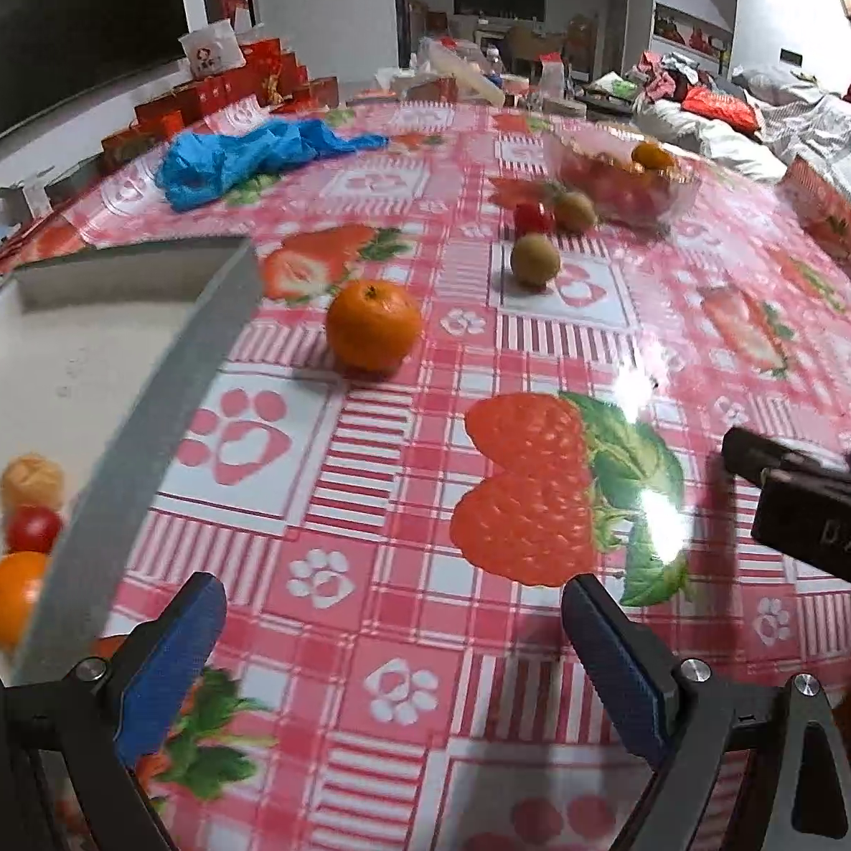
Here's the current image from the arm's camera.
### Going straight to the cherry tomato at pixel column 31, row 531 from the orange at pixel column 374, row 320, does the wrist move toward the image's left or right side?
Left

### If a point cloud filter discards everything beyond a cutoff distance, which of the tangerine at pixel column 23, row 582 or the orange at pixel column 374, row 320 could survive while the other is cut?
The tangerine

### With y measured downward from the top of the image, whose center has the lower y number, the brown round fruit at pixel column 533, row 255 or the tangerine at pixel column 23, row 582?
The brown round fruit

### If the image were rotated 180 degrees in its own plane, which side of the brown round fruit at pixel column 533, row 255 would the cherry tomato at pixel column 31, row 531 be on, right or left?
Right

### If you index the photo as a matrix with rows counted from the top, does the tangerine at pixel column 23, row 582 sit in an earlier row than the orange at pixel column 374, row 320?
No

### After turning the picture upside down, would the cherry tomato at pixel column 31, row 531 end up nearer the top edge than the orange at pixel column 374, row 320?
Yes

